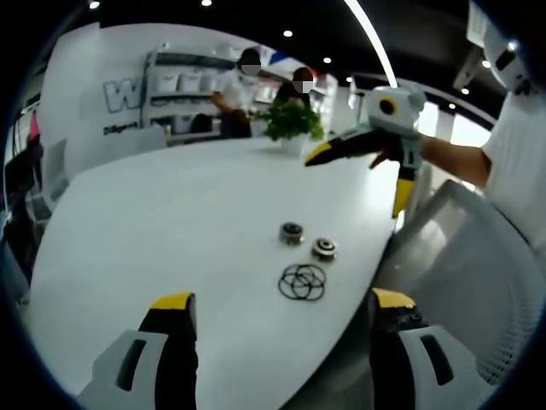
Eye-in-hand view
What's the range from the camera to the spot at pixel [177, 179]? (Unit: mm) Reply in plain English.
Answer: About 493 millimetres.
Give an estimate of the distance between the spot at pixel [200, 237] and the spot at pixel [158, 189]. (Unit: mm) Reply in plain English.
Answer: Looks like 272 millimetres.
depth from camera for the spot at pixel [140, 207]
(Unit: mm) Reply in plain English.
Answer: Approximately 331 millimetres.
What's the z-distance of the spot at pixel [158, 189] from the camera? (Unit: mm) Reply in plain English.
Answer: Depth: 425 millimetres.
